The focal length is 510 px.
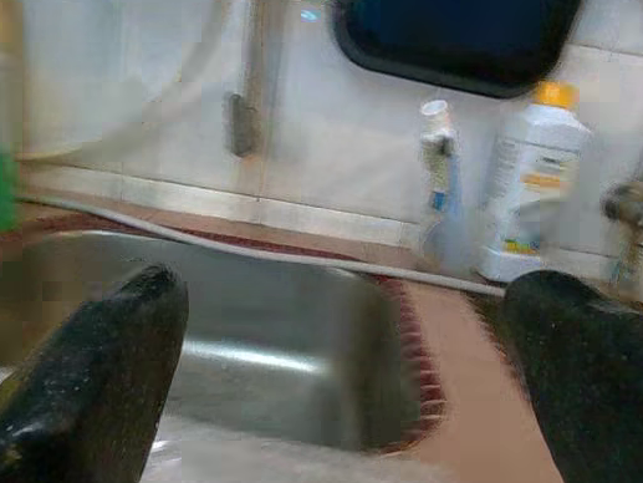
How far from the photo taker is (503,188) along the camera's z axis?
1.907ft

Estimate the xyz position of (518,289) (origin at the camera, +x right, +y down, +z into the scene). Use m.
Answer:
(0.039, 0.009, 0.099)

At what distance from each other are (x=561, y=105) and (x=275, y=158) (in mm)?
333

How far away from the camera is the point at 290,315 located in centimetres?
60.1

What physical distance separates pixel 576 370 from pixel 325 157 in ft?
1.879

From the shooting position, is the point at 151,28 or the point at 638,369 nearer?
the point at 638,369

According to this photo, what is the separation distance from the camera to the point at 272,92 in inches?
24.17

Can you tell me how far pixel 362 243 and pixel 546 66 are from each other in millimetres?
291

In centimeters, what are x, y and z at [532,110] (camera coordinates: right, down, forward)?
(23.3, -14.5, 56.4)

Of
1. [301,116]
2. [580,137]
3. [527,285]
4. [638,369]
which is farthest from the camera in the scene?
[301,116]

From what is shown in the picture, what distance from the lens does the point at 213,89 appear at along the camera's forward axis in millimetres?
613

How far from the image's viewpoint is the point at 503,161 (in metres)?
0.587

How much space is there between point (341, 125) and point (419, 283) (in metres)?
0.219

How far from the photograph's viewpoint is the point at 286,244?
60.7cm

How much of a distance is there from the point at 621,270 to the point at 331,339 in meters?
0.370

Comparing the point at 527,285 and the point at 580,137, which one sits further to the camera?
the point at 580,137

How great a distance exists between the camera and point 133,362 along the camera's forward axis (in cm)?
7.1

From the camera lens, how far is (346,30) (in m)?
0.565

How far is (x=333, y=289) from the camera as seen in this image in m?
0.580

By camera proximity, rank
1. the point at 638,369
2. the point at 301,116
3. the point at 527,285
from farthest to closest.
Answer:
the point at 301,116 > the point at 527,285 > the point at 638,369

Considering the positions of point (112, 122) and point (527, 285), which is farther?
point (112, 122)

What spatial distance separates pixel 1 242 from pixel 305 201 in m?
0.347

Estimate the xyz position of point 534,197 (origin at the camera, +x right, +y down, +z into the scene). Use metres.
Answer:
(0.236, -0.049, 0.566)
